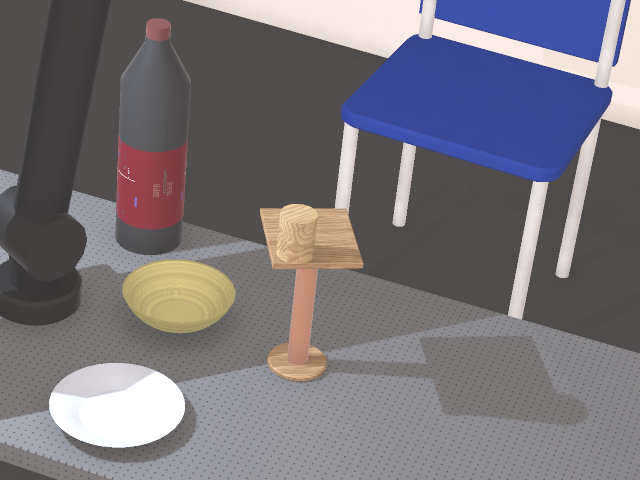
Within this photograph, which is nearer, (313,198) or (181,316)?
(181,316)

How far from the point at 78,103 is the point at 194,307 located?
12.43 inches

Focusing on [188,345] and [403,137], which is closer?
[188,345]

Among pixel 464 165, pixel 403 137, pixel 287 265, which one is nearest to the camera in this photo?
pixel 287 265

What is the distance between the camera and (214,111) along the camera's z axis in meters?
4.119

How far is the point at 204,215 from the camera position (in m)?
3.717

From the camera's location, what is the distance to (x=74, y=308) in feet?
6.822

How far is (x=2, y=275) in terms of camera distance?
2081 mm

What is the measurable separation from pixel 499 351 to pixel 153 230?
47.0cm

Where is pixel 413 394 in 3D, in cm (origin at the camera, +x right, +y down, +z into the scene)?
(11.1, 18.3, 201.5)

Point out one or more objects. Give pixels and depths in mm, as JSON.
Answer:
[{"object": "plate", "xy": [117, 405], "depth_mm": 1939}, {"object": "cylinder", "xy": [297, 233], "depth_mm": 1869}]

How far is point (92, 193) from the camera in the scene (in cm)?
375.0

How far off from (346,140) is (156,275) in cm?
116.5

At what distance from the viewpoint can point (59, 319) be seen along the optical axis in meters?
2.064

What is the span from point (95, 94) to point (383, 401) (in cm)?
228.9

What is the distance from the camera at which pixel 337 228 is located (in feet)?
6.436

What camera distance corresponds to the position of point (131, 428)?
6.258 ft

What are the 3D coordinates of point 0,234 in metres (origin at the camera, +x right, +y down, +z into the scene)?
(-0.381, -0.007, 2.029)
